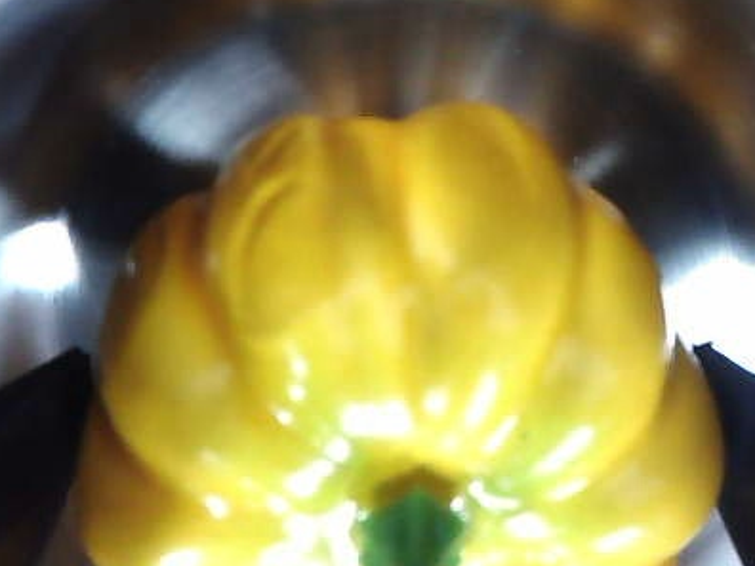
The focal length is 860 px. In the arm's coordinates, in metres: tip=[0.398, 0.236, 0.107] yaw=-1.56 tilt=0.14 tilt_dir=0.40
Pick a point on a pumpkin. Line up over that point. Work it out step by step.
Pumpkin: at (405, 363)
Spot straight below the gripper: (395, 375)
Offset right in the picture ≈ 0.002 m
Offset up in the picture ≈ 0.020 m
Picture right, in the arm's axes = (cos(yaw), sin(yaw)) = (cos(-1.56), sin(-1.56)) = (0.011, -1.000)
Picture up, in the arm's axes = (-sin(yaw), cos(yaw)) = (1.000, 0.011)
Move = offset right * picture right + offset up * picture up = 0.002 * (0.011, -1.000) + 0.020 * (1.000, 0.011) = (0.020, -0.002) m
Target = tip + move = (0.398, 0.236) + (0.020, -0.002) = (0.418, 0.234) m
Length of the move = sqrt(0.020^2 + (-0.002)^2) = 0.02010 m
Lined up before moving (within 0.02 m)? 0.02010 >= 0.02, so no
